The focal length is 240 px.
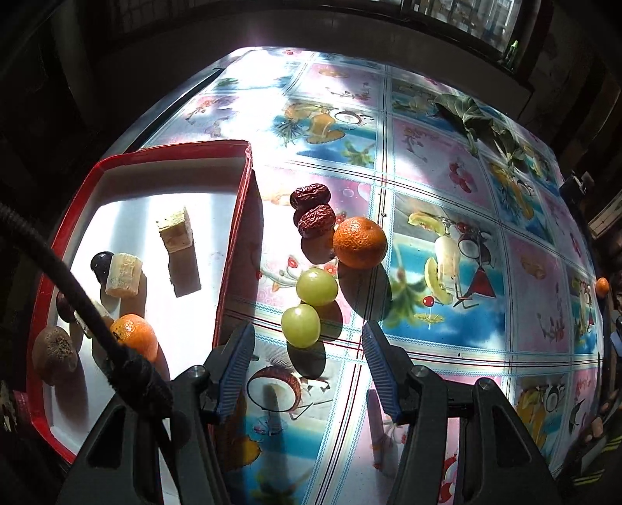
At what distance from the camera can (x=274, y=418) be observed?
126 mm

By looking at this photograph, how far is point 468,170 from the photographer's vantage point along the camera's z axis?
236 mm

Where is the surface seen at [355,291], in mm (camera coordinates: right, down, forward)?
(33, 20, 165)

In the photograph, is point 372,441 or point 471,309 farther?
point 471,309

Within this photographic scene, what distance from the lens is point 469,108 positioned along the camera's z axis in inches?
11.91

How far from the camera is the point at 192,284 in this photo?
0.158 metres

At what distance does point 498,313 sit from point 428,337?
82mm

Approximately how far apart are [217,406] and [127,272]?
0.129m

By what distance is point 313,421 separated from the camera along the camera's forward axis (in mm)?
126

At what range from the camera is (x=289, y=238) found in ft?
0.594

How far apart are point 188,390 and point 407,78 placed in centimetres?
52.9

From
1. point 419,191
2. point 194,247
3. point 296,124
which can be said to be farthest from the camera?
point 296,124

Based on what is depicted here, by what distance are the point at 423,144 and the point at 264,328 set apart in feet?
0.898

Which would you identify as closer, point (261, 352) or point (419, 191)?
point (261, 352)

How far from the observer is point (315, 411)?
0.423 ft

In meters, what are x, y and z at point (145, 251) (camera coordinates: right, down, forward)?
(-0.136, -0.009, 0.167)

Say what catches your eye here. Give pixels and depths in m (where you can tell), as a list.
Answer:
- brown kiwi-looking fruit [53, 354]
- black cable [78, 295]
- orange tangerine [360, 243]: 0.147 m
- red tray [233, 218]: 0.147 m

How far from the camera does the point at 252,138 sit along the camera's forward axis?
234mm
